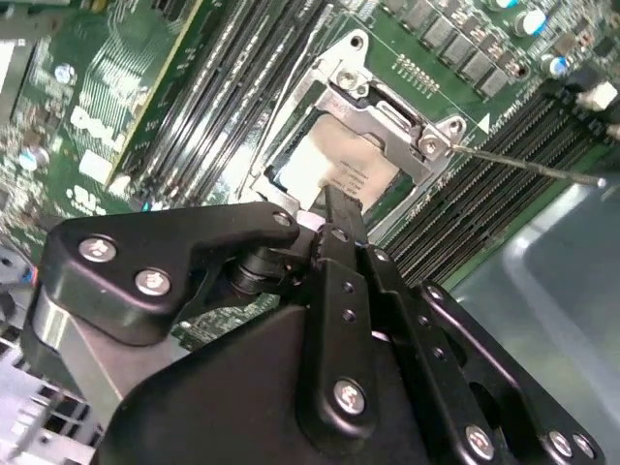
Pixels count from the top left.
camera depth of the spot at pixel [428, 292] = 12 cm
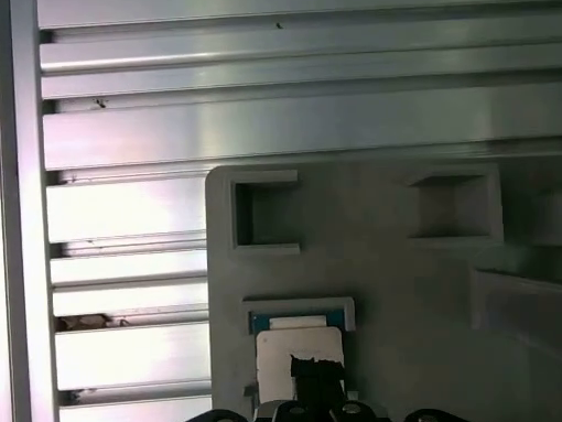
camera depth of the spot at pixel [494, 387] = 23 cm
